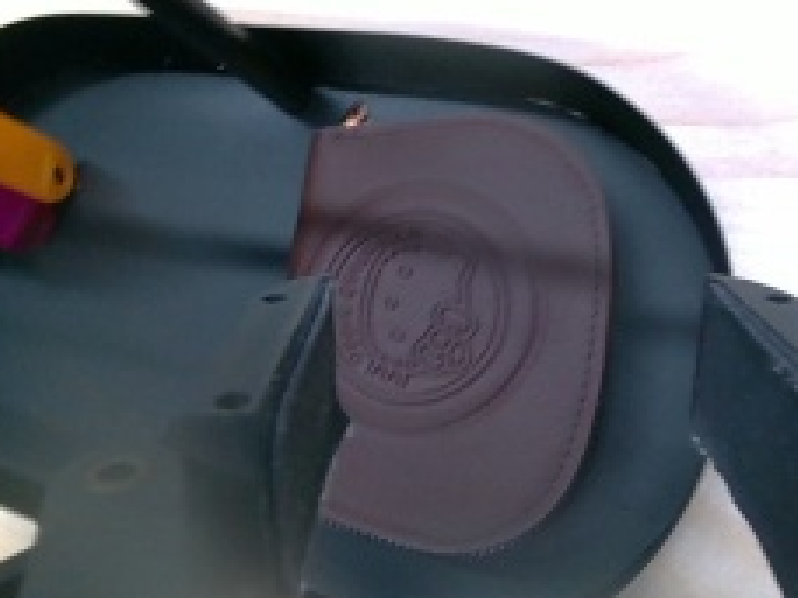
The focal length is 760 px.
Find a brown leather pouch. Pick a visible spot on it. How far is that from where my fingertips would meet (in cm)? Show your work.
Where the fingertips would meet: pixel (510, 330), depth ≈ 11.2 cm
Brown leather pouch: pixel (463, 333), depth ≈ 19.2 cm
Forward = object depth − fingertip depth = 19.2 − 11.2 = 8.0 cm
Right of the fingertips ≈ -0.5 cm
Down from the fingertips ≈ 0.6 cm
Distance = √(forward² + right² + down²) = √(8.0² + (-0.5)² + 0.6²) = 8.0 cm
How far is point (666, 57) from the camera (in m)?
0.21
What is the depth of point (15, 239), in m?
0.26
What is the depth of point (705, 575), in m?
0.18
